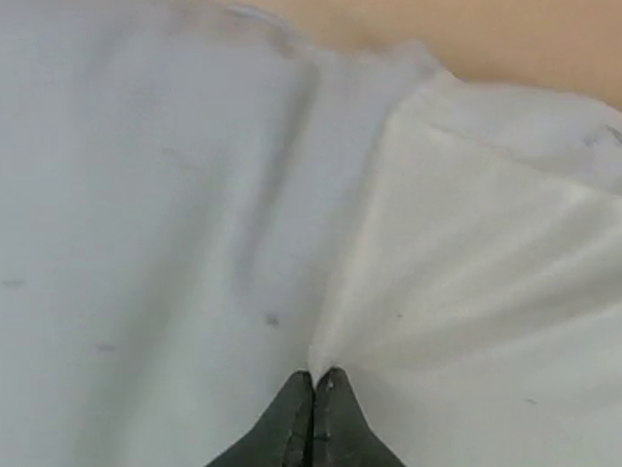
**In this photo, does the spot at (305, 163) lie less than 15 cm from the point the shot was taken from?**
no

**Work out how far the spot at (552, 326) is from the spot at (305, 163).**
8.7 cm

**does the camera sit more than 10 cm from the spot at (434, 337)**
yes

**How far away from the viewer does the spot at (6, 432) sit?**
18.0 cm

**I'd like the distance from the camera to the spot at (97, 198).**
19.1 cm

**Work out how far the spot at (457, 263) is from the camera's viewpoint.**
20.3 cm

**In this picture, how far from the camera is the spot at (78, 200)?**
19.0 cm

